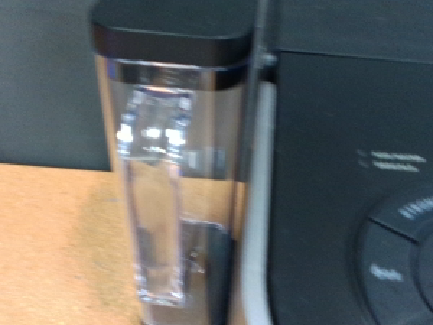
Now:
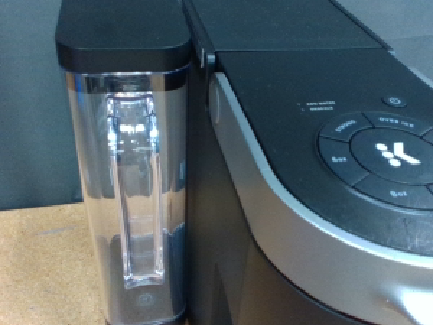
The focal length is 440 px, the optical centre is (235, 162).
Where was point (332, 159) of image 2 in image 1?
[373, 270]
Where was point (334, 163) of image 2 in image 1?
[373, 280]
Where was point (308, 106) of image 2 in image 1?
[375, 158]
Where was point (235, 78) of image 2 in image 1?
[285, 95]
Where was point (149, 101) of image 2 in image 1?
[183, 102]
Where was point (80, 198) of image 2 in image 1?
hidden
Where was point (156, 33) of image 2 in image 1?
[213, 16]
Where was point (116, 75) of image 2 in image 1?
[151, 63]
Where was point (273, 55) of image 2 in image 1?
[356, 68]
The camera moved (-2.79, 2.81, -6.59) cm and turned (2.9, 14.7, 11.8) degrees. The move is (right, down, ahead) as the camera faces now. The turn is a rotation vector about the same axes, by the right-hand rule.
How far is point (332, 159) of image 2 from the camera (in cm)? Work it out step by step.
Same point in image 1: (373, 270)
Lens distortion: small
Without the rotation = (373, 270) rotated by (-2.9, -14.7, -11.8) degrees = (278, 270)
Disparity in y = 270 - 159 = 111 px
Pixels from centre = 270 - 162 = 108 px
Depth = (focal length * move down - pixels from centre * move ahead) / disparity = (440 * 2.81 - 108 * (-6.59)) / 111 = (1236.4 - (-711.72)) / 111 = 1948.12 / 111 = 17.6 cm
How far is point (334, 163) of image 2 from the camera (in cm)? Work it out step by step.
Same point in image 1: (373, 280)
Lens distortion: small
Without the rotation = (373, 280) rotated by (-2.9, -14.7, -11.8) degrees = (280, 279)
Disparity in y = 279 - 163 = 116 px
Pixels from centre = 279 - 162 = 117 px
Depth = (focal length * move down - pixels from centre * move ahead) / disparity = (440 * 2.81 - 117 * (-6.59)) / 116 = (1236.4 - (-771.03)) / 116 = 2007.43 / 116 = 17.3 cm
